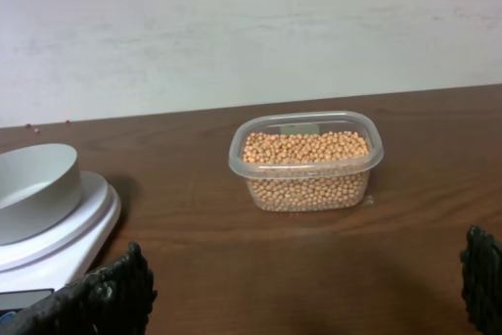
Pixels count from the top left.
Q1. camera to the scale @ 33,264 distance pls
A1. ~28.5 cm

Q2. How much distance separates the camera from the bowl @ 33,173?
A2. ~35.3 cm

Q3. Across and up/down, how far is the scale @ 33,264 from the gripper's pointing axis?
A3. left: 24.0 cm, down: 13.6 cm

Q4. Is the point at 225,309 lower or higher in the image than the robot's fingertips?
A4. lower

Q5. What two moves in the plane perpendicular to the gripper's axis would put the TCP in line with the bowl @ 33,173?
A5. left: 29.8 cm, down: 9.3 cm

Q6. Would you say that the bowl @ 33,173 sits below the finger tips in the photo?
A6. no

